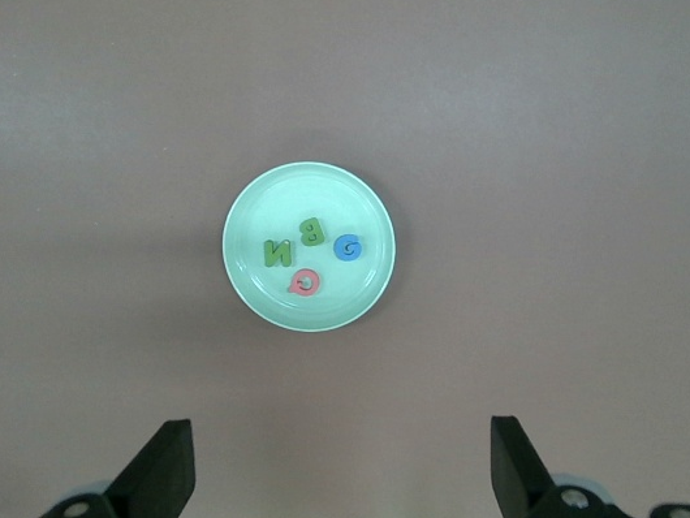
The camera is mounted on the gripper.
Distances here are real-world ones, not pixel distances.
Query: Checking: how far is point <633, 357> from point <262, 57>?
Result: My estimate is 57.3 centimeters.
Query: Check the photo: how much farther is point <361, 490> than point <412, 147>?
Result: Around 8.7 centimeters, I think.
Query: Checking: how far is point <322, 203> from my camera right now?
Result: It's roughly 59.2 centimeters from the lens.
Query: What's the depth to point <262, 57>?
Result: Maybe 56.8 centimeters.
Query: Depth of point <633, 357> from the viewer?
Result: I'd say 60.7 centimeters.
